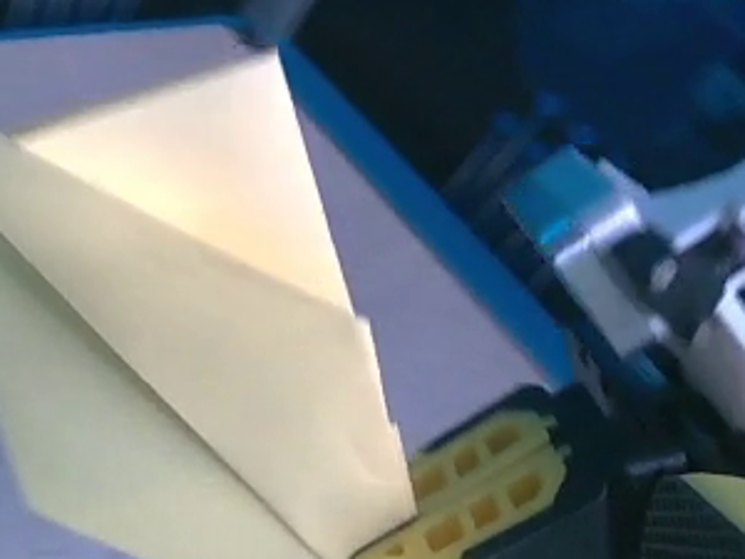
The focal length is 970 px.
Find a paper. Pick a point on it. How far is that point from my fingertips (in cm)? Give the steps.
Where the fingertips would meet: at (288, 518), depth ≈ 9.3 cm
Paper: at (185, 388), depth ≈ 23.0 cm
Forward = object depth − fingertip depth = 23.0 − 9.3 = 13.7 cm
Right of the fingertips ≈ -2.3 cm
Down from the fingertips ≈ 1.9 cm
Straight-line distance = √(forward² + right² + down²) = √(13.7² + (-2.3)² + 1.9²) = 14.0 cm
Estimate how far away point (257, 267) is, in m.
0.227
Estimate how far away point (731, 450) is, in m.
0.227
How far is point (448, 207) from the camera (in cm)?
87.4
